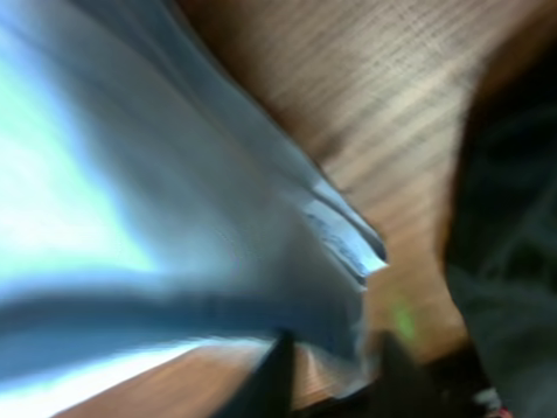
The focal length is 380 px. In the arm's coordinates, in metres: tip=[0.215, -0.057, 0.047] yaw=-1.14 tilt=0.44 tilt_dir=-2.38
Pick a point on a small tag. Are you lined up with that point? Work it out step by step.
Small tag: at (338, 234)
Spot straight below the gripper: (314, 196)
Error right in the image ≈ 0.008 m
Error up in the image ≈ -0.021 m
Image right, in the arm's axes = (cos(yaw), sin(yaw)) = (cos(-1.14), sin(-1.14)) = (0.418, -0.909)
Image up, in the arm's axes = (-sin(yaw), cos(yaw)) = (0.909, 0.418)
Move = error right * image right + error up * image up = 0.008 * (0.418, -0.909) + (-0.021) * (0.909, 0.418) = (-0.016, -0.016) m
New position = tip + move = (0.215, -0.057) + (-0.016, -0.016) = (0.199, -0.073) m
Length of the move = sqrt((-0.016)^2 + (-0.016)^2) = 0.023 m
Lined up (within 0.02 m)? 0.023 >= 0.02, so no
